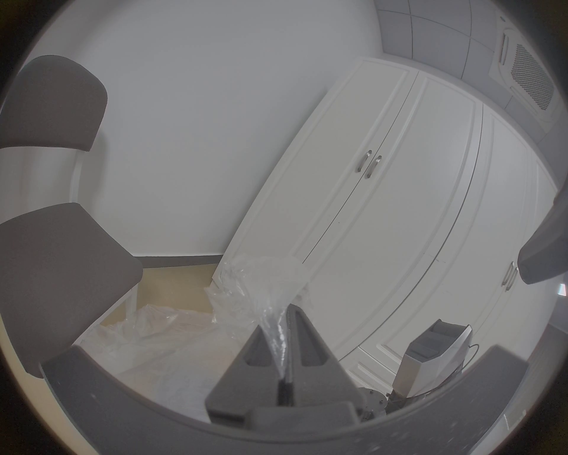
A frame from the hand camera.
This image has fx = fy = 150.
How far into the scene is the spot at pixel (347, 356), counting from the camera? (Unit: inches) A rough figure will do. Leave out the unit.
19
Distance of the spot at pixel (246, 140) from the lens? (Unit: inches) A rough figure will do. Leave out the unit.
29
the spot at pixel (408, 275) vs the spot at pixel (146, 197), which is further away
spot at pixel (146, 197)
Camera distance of the spot at pixel (322, 308)? (Unit: inches) A rough figure will do. Leave out the unit.
22
Please tell me the depth of the spot at pixel (356, 323) as seen from the camera. (Unit: inches) A rough figure will do. Leave out the unit.
20
